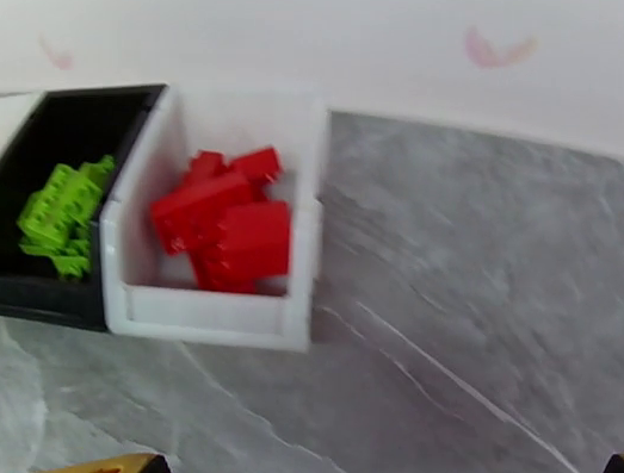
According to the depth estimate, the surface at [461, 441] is 26 cm from the camera.
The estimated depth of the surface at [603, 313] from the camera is 31 cm.
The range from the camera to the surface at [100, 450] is 25 cm.
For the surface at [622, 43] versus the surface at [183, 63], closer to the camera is the surface at [622, 43].
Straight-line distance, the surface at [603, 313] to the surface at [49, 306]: 37 cm.
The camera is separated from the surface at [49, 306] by 28 cm.
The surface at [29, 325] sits 31 cm from the camera.
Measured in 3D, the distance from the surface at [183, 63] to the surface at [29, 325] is 31 cm.
